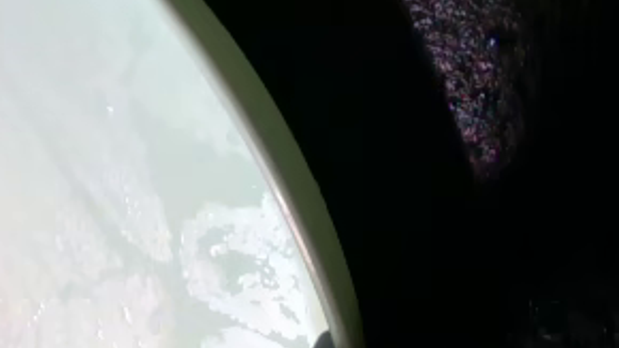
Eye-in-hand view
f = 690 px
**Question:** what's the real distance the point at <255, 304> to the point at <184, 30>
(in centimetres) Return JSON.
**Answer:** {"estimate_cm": 3.9}

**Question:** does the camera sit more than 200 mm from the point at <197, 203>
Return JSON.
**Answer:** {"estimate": false}

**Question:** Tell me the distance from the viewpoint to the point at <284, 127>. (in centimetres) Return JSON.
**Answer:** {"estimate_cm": 8.5}

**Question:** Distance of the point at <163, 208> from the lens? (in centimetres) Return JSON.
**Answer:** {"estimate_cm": 10.0}

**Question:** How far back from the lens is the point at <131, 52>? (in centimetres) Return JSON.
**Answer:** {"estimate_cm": 9.2}

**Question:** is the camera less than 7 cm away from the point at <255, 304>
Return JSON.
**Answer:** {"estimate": false}

